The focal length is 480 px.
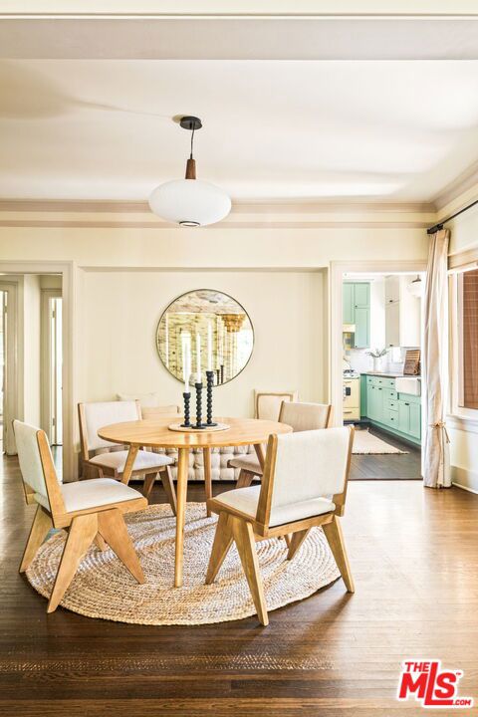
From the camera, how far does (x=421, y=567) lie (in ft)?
8.59

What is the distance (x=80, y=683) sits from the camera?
66.0 inches

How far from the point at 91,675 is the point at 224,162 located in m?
3.31

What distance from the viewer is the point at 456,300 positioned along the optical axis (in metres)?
4.45

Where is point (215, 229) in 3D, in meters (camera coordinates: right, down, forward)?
(-0.22, -1.24, 4.60)

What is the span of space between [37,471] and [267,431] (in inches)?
48.1

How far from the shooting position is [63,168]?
3795 millimetres

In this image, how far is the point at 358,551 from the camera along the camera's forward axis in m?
2.84

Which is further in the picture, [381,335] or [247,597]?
[381,335]

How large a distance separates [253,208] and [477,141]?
198cm

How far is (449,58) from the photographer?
5.57 ft

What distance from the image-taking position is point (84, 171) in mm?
3852

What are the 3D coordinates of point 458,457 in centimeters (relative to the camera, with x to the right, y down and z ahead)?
(198, 89, 433)

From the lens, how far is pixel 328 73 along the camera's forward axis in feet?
8.15

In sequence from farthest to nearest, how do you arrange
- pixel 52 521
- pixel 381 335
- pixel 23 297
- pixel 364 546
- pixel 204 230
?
pixel 381 335
pixel 23 297
pixel 204 230
pixel 364 546
pixel 52 521

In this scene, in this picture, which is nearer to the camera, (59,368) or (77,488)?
(77,488)

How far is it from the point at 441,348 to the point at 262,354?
5.51 ft

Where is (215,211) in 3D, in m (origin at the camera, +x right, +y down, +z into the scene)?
(-0.13, -0.84, 2.73)

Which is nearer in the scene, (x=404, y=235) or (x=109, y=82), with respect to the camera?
(x=109, y=82)

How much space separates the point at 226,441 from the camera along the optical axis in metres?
2.43

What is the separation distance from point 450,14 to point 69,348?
3.90 metres

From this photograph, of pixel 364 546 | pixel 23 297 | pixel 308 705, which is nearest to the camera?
pixel 308 705

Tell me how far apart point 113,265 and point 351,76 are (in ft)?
9.18
